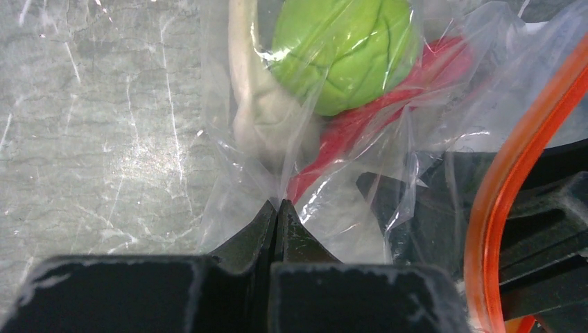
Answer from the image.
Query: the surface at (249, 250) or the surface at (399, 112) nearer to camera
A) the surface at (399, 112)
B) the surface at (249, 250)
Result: B
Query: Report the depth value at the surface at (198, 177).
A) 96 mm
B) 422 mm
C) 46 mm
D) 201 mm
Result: D
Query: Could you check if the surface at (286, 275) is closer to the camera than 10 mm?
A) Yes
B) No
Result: B
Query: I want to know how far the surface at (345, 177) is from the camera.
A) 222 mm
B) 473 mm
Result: A
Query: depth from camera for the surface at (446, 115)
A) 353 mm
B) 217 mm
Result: B
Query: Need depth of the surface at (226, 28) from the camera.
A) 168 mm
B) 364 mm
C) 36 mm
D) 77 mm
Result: A
